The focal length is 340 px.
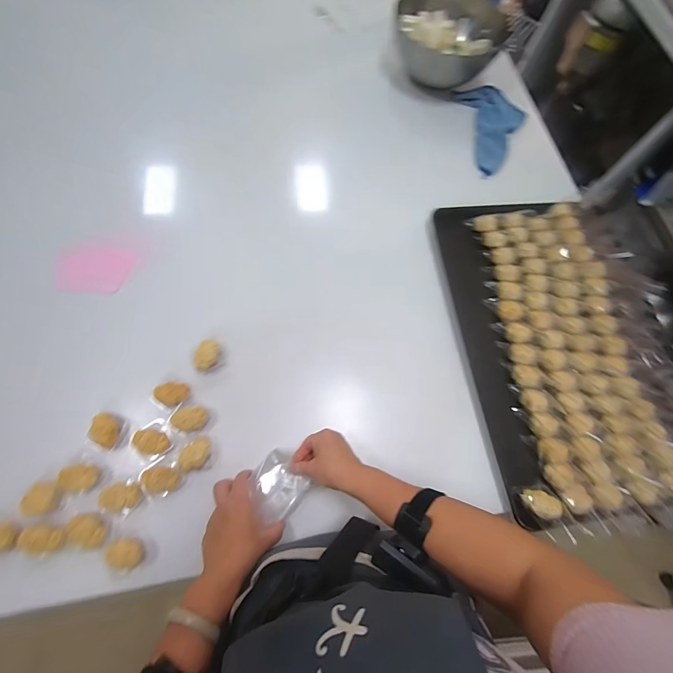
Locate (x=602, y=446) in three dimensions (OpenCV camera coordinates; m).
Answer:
(0.441, 0.183, 0.563)

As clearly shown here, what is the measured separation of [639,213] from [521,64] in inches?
42.33

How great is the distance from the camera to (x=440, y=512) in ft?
1.171

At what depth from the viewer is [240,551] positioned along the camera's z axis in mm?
409

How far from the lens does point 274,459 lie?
1.666ft

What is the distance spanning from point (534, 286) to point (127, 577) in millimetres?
823

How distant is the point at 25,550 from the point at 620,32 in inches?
88.14

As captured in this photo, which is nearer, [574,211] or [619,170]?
[574,211]

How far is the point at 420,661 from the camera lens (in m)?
0.201

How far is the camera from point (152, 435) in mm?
511

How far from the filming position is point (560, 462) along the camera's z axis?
0.542 metres

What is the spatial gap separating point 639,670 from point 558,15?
89.93 inches

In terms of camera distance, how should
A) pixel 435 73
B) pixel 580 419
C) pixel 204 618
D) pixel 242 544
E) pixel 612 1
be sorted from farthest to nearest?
pixel 612 1 > pixel 435 73 > pixel 580 419 > pixel 242 544 > pixel 204 618

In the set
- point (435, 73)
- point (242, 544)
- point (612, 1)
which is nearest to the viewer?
point (242, 544)

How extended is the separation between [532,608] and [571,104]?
85.58 inches

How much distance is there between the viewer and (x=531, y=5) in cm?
175.4

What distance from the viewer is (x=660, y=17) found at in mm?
1060

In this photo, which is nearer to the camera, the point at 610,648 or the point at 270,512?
the point at 610,648

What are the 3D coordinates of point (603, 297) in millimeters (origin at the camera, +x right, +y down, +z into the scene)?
(533, -77, 677)

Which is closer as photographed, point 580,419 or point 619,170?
point 580,419

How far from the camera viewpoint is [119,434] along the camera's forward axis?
1.719 ft

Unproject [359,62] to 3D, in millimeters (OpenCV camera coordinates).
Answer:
(69, -826, 1021)

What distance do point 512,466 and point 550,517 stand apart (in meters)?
0.093
